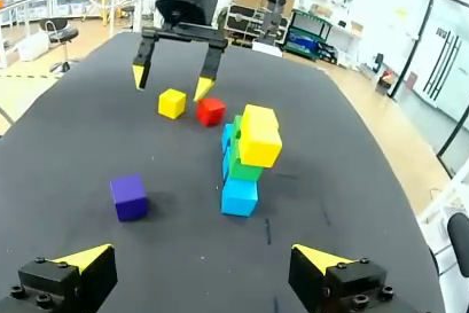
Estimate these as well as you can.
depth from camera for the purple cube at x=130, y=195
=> 209mm
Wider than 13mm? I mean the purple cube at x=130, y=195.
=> yep
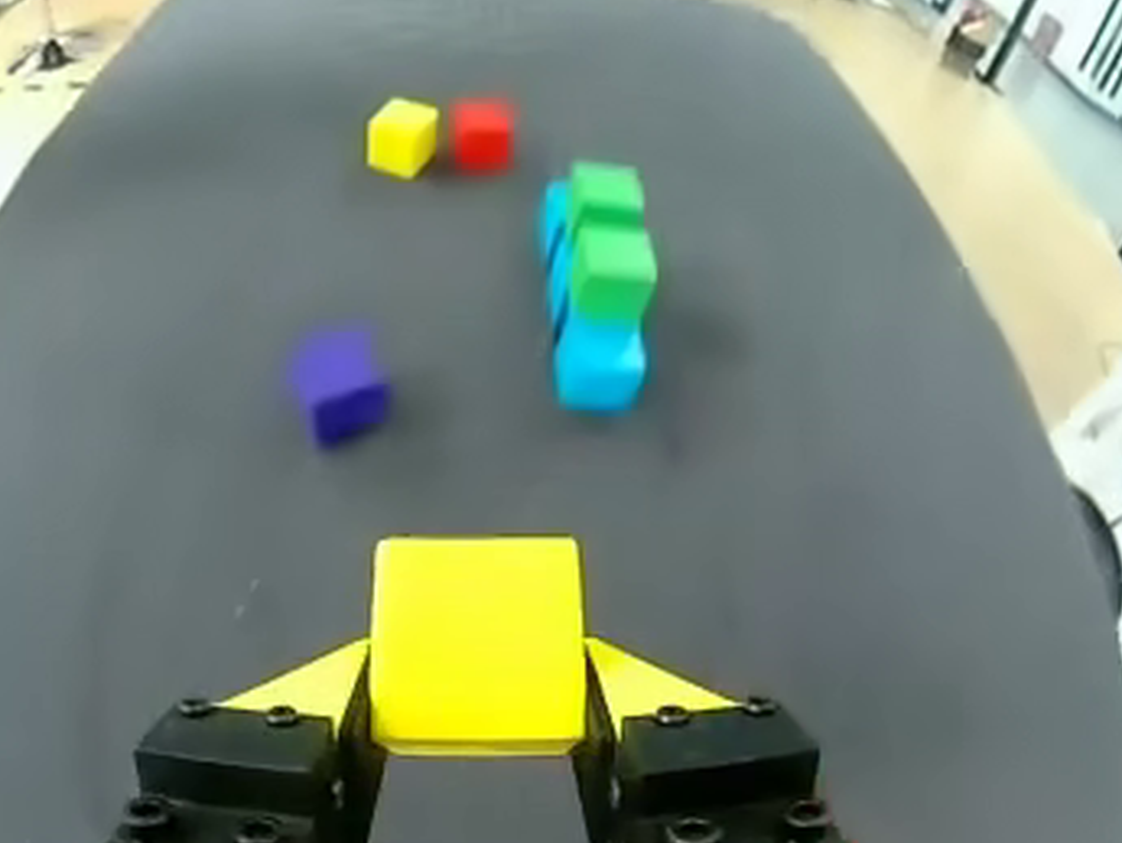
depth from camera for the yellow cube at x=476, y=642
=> 90mm
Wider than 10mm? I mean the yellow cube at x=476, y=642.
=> yep
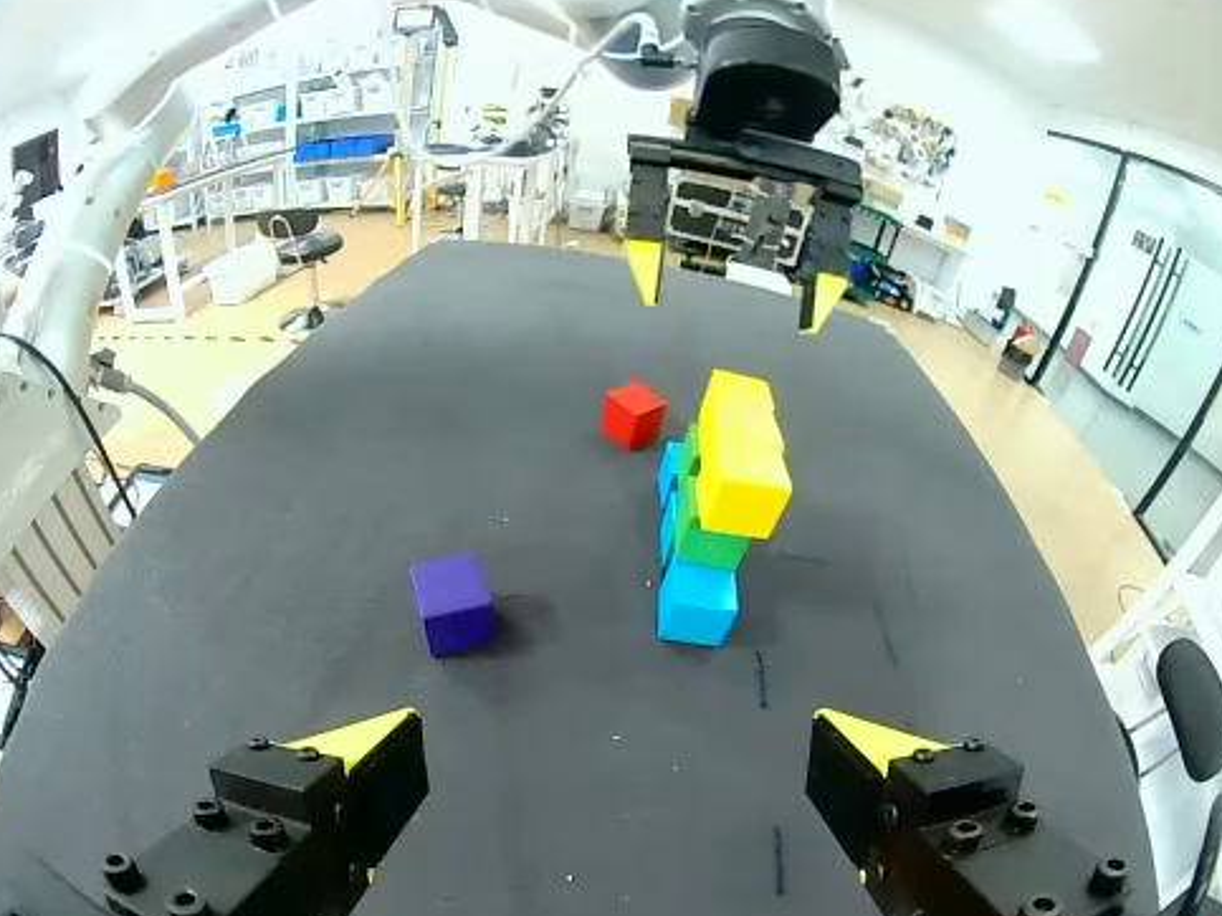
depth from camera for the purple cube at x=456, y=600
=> 209mm
